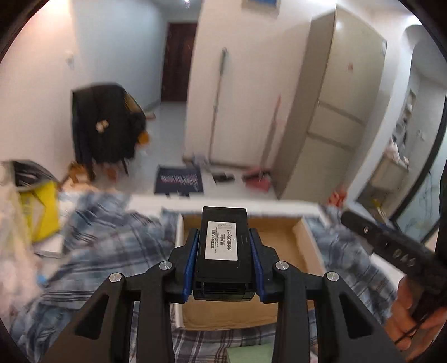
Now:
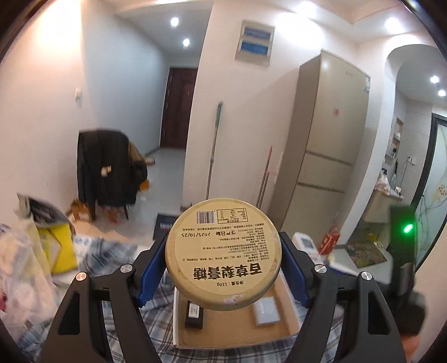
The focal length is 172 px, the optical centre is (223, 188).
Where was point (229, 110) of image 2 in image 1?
[235, 57]
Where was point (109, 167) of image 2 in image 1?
[104, 121]
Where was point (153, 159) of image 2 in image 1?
[153, 114]
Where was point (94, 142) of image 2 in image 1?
[89, 99]
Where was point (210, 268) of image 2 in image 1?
moved
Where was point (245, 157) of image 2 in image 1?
[251, 106]
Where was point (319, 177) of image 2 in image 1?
[330, 131]
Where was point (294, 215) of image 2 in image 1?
[303, 168]
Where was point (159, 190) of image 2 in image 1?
[159, 143]
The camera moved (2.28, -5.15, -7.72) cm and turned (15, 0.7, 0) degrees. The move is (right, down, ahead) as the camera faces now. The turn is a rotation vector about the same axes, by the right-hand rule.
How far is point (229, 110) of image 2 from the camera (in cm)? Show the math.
In image 1: (235, 57)
Lens distortion: too large to triangulate
Depth ≈ 143.7 cm
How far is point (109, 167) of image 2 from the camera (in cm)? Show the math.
In image 1: (104, 121)
Lens distortion: too large to triangulate
Depth ≈ 112.1 cm
